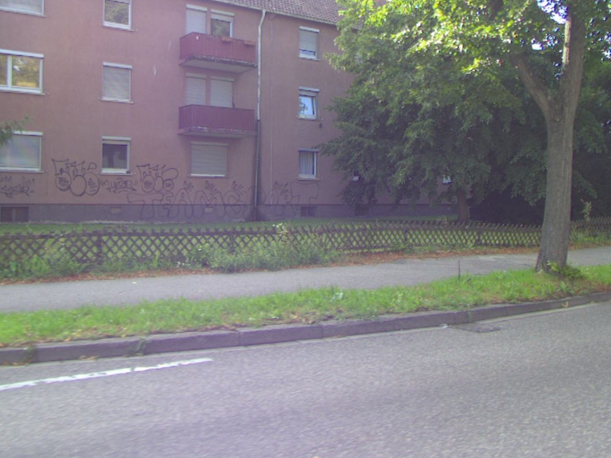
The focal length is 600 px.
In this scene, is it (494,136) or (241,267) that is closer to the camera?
(241,267)

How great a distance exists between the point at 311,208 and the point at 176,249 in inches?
752

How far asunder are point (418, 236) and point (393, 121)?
306 inches

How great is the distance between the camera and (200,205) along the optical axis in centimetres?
2516

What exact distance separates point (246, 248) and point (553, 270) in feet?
16.2

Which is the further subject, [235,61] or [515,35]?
[235,61]

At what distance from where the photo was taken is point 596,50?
69.4 ft

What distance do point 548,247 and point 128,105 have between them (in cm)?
1700

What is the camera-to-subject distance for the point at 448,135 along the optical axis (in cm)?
2184

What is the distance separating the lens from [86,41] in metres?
21.3

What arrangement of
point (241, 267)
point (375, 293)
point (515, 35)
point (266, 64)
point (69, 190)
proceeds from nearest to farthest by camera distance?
point (375, 293), point (515, 35), point (241, 267), point (69, 190), point (266, 64)

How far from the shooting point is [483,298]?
28.1 ft

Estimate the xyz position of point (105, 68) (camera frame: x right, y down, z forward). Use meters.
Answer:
(-7.70, -5.95, 22.03)

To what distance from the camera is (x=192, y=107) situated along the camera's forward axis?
23301mm

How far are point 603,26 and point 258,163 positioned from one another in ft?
61.7

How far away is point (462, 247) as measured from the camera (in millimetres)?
14602

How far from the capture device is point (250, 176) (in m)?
26.7

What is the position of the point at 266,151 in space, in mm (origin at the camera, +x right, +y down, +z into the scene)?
(-1805, -3355, 27222)

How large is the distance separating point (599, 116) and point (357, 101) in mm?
9876

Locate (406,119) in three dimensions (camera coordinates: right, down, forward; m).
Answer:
(3.71, -3.98, 23.43)

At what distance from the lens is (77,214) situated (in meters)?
21.6

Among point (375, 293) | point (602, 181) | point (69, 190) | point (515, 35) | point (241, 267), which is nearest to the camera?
point (375, 293)

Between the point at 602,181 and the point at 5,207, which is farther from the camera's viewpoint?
the point at 602,181
